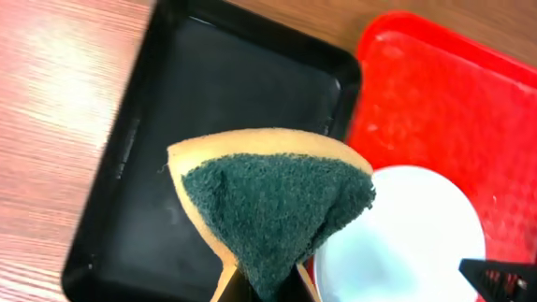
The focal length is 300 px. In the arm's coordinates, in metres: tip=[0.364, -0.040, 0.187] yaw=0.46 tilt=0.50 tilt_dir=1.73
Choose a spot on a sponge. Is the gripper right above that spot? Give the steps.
Sponge: at (273, 201)
Where the gripper would land: (265, 276)
Error right in the picture ≈ -0.001 m
Error up in the picture ≈ 0.025 m
Picture right, in the arm's axes = (cos(yaw), sin(yaw)) = (cos(0.46), sin(0.46)) = (0.896, 0.444)
Picture up, in the arm's axes = (-sin(yaw), cos(yaw)) = (-0.444, 0.896)
Move = error right × picture right + error up × picture up = -0.001 × (0.896, 0.444) + 0.025 × (-0.444, 0.896) = (-0.012, 0.022) m
New position = tip + move = (0.364, -0.040) + (-0.012, 0.022) = (0.352, -0.018) m
Length of the move = √((-0.012)² + 0.022²) = 0.025 m
Lined up (within 0.02 m)? 0.025 ≥ 0.02, so no
